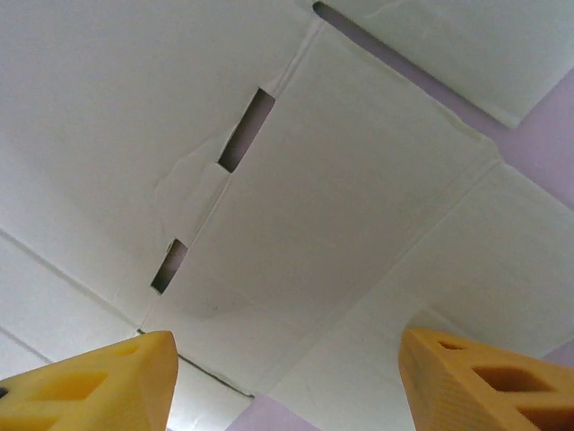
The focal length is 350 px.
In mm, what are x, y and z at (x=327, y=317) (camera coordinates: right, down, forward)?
(12, 27, 96)

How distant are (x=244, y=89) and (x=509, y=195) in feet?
0.199

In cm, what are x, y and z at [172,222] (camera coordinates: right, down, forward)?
(-3.0, 0.2, 9.7)

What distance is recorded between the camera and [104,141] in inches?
3.65

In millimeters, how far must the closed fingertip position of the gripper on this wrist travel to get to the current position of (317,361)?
16

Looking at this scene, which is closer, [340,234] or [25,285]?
[340,234]

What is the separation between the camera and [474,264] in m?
0.080

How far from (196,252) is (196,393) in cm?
5.8

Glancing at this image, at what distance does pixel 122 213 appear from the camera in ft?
0.330

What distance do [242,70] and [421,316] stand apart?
73 millimetres

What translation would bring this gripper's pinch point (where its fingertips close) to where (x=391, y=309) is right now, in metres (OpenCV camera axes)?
(0.026, -0.011, -0.003)

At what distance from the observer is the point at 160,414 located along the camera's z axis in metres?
0.083

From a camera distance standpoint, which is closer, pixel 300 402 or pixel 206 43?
pixel 206 43

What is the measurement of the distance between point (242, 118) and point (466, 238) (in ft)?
0.188

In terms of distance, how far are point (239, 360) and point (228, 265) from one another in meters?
0.035

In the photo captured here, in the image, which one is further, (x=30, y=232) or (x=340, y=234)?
(x=30, y=232)

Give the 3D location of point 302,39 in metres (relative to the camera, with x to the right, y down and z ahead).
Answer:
(0.004, -0.036, 0.071)

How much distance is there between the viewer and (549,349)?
8.3 centimetres

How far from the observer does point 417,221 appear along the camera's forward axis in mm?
80

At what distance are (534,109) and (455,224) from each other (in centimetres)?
2.7

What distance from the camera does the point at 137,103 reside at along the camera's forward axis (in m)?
0.086

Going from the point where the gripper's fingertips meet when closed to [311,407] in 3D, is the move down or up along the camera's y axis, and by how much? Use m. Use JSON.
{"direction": "down", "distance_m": 0.026}

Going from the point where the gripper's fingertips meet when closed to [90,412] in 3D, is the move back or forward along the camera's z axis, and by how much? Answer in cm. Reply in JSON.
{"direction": "back", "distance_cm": 3.6}

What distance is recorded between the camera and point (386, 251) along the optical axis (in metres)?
0.084

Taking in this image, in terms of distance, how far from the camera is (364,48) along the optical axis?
2.71 inches
